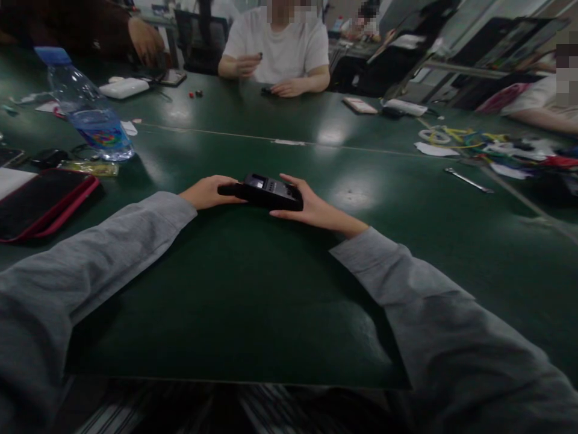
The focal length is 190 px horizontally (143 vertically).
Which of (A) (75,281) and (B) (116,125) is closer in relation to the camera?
(A) (75,281)

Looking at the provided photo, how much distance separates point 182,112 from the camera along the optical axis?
665 mm

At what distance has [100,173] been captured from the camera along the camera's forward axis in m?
0.29

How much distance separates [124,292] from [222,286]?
118mm

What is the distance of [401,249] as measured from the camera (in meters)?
0.28

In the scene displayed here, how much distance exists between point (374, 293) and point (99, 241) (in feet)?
1.13

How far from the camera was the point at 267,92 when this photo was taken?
0.75 meters

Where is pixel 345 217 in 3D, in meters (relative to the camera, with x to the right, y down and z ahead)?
(0.079, 0.000, 0.298)

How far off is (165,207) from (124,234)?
0.07 metres

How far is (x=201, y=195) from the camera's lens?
0.27 m

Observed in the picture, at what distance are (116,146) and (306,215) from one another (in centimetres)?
39.8

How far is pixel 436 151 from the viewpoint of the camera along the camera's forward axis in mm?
700

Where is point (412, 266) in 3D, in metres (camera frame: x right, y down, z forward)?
(0.140, 0.076, 0.256)

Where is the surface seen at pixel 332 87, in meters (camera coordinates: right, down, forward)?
(0.448, -1.828, 2.141)

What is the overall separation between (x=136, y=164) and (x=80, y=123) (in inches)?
4.77

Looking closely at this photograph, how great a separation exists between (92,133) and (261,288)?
44.6cm

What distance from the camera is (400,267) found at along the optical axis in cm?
25.6

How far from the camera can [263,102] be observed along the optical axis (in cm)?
87.1

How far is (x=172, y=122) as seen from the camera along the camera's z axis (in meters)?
0.65
